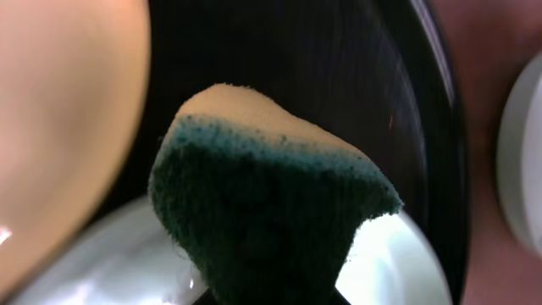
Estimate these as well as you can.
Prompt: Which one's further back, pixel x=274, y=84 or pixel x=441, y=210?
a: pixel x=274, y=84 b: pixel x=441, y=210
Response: b

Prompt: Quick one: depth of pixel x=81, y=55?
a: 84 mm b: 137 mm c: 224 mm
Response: a

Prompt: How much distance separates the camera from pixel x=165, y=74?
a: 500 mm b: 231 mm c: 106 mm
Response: c

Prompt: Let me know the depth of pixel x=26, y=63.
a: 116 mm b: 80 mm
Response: b

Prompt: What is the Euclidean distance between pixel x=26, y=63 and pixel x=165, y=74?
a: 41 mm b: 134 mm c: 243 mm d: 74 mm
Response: a

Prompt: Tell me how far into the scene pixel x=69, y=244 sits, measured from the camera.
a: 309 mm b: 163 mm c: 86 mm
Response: c

